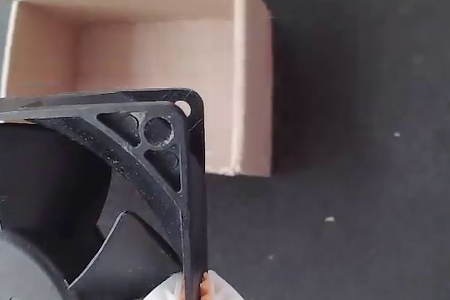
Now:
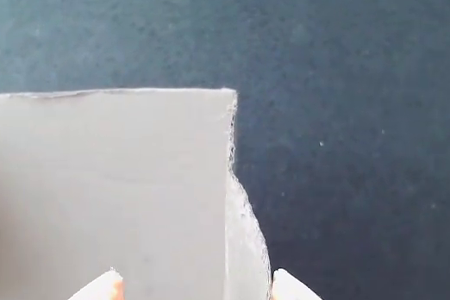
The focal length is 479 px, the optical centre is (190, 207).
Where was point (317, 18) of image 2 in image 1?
out of view
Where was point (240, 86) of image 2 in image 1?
out of view
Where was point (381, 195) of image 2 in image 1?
out of view
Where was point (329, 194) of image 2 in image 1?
out of view
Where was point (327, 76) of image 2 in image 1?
out of view
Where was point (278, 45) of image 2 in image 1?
out of view
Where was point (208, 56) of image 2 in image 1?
out of view
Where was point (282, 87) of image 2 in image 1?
out of view
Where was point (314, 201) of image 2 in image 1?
out of view
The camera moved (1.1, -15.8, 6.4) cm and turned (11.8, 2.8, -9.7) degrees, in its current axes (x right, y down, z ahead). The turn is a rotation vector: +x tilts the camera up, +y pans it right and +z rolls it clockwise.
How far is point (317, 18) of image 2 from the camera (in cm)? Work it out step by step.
Same point in image 1: out of view, so can't triangulate
Estimated depth ≈ 32.9 cm
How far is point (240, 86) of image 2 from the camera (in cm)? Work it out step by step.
Same point in image 1: out of view, so can't triangulate
Estimated depth ≈ 33.3 cm
